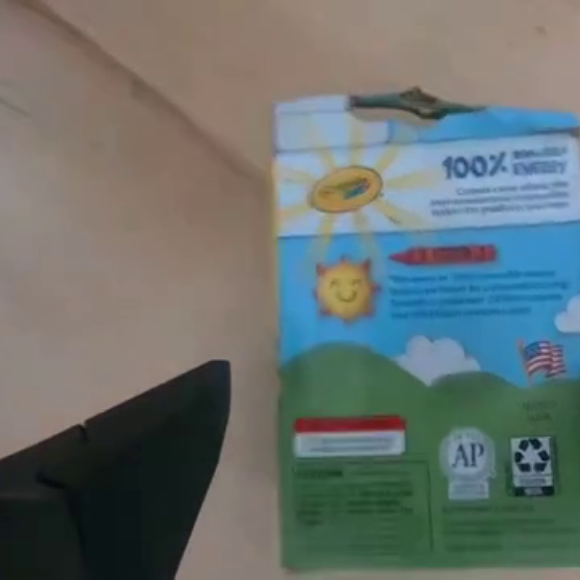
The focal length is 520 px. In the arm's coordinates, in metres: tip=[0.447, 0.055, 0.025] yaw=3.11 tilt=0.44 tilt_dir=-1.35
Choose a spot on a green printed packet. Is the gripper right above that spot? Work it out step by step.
Green printed packet: pixel (443, 474)
Where the gripper would land: (420, 380)
Gap right in the image ~ 0.005 m
Gap up in the image ~ -0.020 m
Image right, in the arm's axes = (cos(yaw), sin(yaw)) = (cos(3.11), sin(3.11)) = (-1.000, 0.032)
Image up, in the arm's axes = (-sin(yaw), cos(yaw)) = (-0.032, -1.000)
Move = gap right * image right + gap up * image up = 0.005 * (-1.000, 0.032) + (-0.020) * (-0.032, -1.000) = (-0.004, 0.020) m
Goal = tip + move = (0.447, 0.055) + (-0.004, 0.020) = (0.443, 0.075) m
Length of the move = sqrt((-0.004)**2 + 0.020**2) = 0.02040 m
Lined up (within 0.02 m)? 0.02040 >= 0.02, so no
